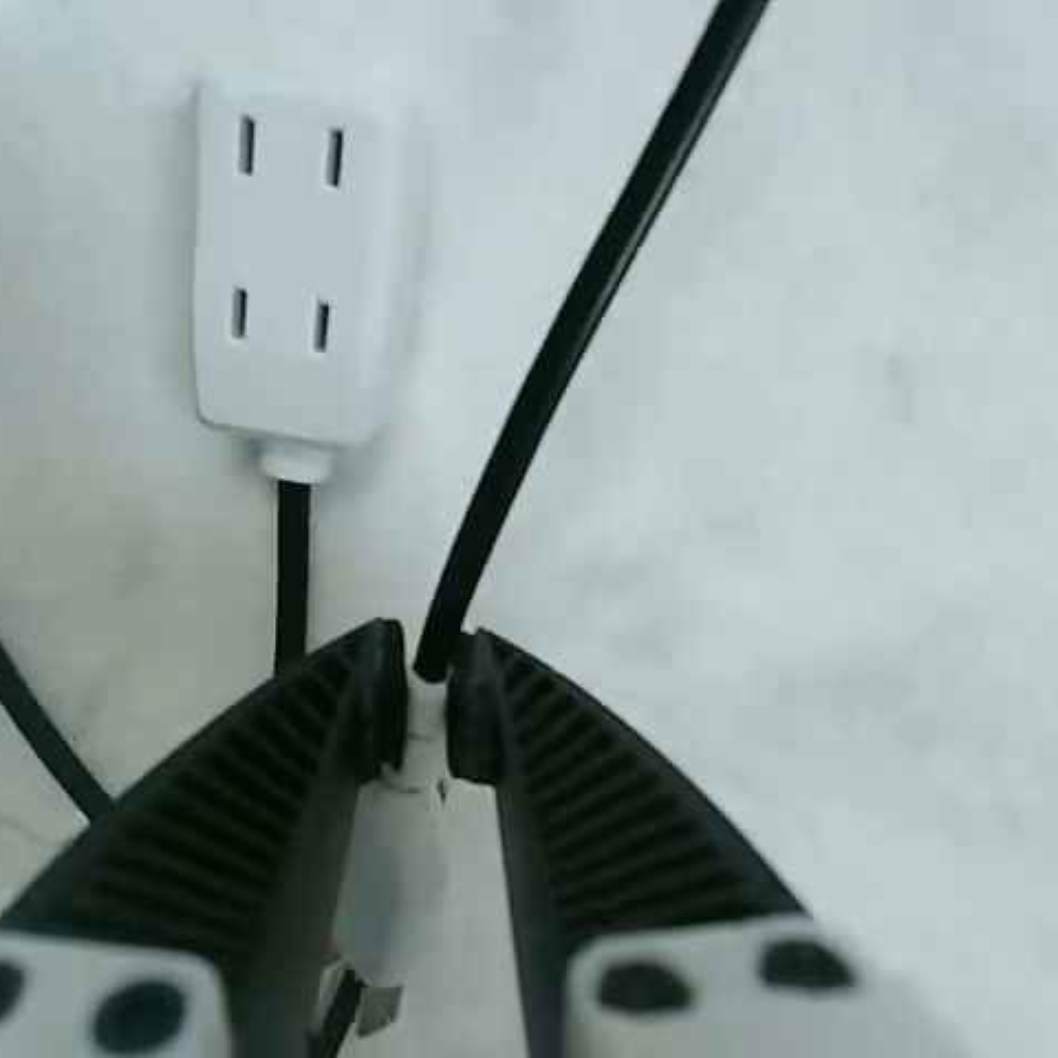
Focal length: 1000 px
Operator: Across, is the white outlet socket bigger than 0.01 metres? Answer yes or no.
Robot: Yes.
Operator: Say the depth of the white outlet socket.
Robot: 0.150 metres.
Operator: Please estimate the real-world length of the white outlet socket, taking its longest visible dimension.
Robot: Around 0.059 metres long.
